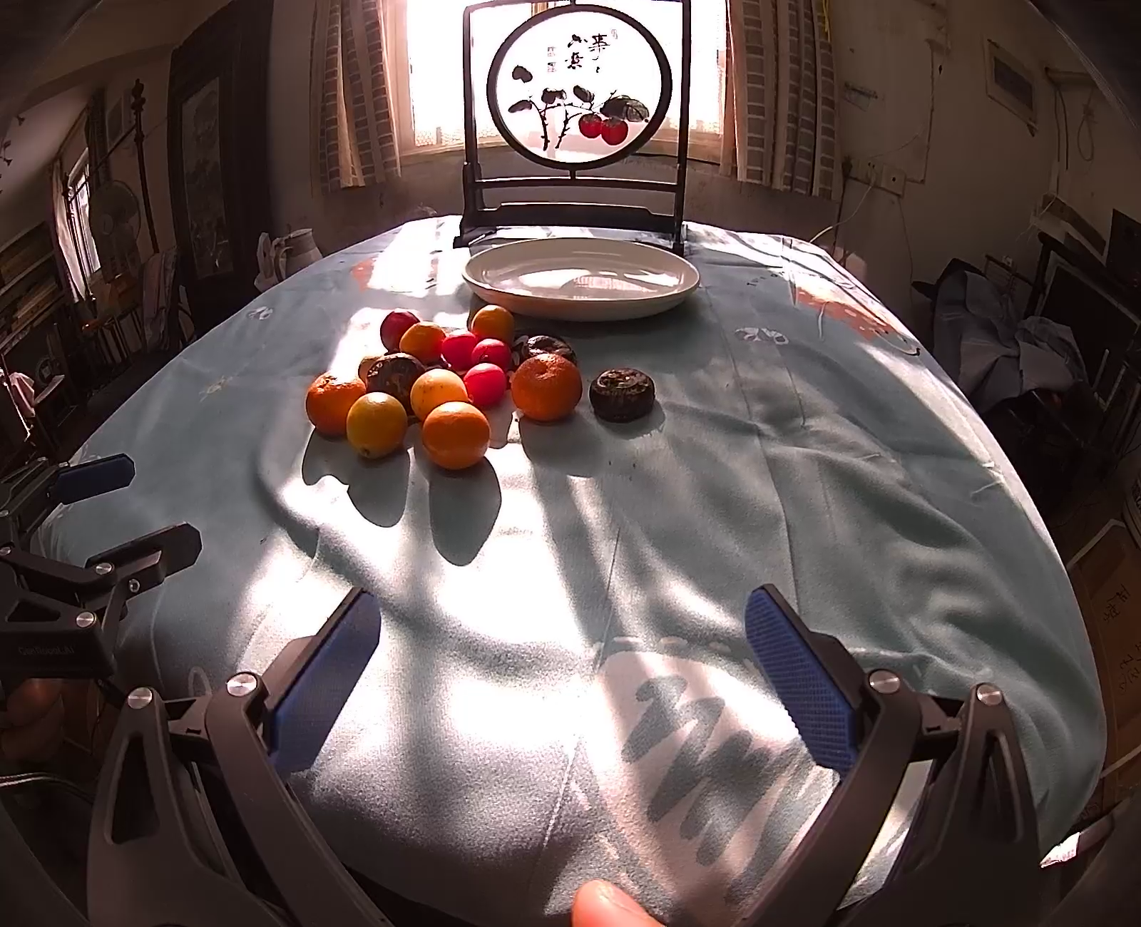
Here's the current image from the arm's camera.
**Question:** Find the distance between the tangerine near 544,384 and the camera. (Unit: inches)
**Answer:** 10 in or so.

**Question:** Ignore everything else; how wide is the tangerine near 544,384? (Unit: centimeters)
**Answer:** 4 cm wide.

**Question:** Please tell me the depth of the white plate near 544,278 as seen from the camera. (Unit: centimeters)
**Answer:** I'd estimate 48 cm.

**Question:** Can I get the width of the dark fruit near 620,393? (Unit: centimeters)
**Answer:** Maybe 4 cm.

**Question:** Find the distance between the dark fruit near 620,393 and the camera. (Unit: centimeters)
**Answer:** That's 27 cm.

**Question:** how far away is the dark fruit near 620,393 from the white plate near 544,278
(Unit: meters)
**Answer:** Just about 0.27 m.

